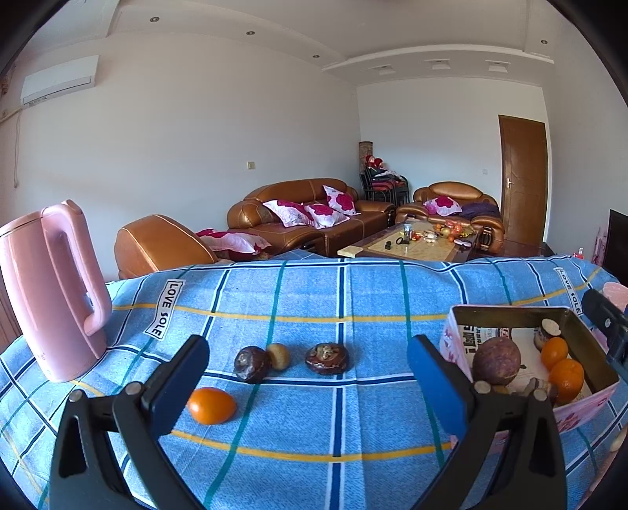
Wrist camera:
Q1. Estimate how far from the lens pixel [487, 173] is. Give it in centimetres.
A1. Around 283.7 cm.

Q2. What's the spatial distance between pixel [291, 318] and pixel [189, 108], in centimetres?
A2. Around 250.3 cm.

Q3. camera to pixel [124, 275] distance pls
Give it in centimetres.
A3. Around 131.2 cm.

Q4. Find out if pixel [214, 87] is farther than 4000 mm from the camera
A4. Nope.

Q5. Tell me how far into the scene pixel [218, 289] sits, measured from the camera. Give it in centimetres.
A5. Around 30.3 cm.

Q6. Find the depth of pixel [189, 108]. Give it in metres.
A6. Around 1.783 m.

